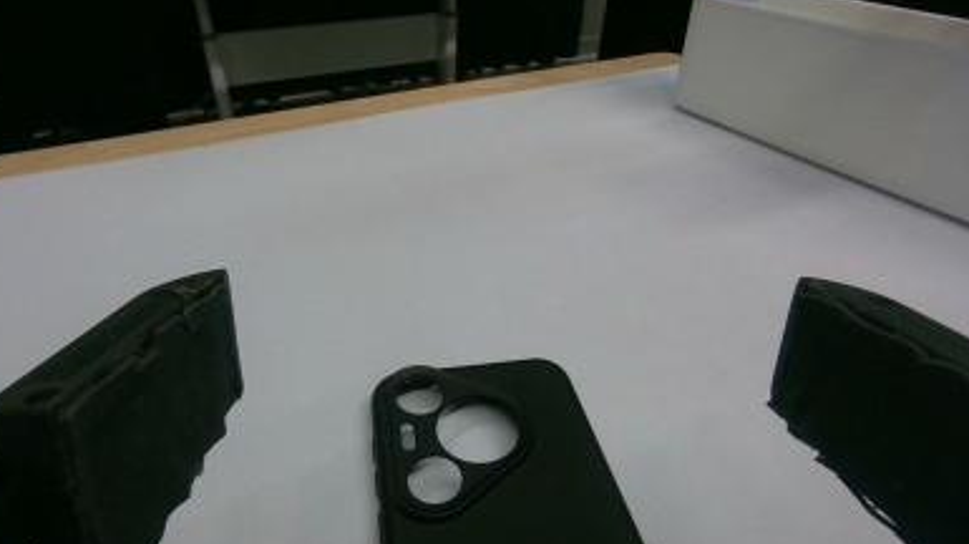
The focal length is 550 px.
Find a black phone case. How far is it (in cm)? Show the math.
Location: (534, 520)
Edges: (378, 468), (607, 468)
Size in the image = 607 - 378 = 229 px
Physical size ≈ 7.5 cm
Depth = focal length × physical size / size in the image = 550 × 7.5 / 229 = 18.0 cm
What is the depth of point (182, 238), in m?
0.300
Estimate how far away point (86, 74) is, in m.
1.517
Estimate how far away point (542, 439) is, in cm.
18.9
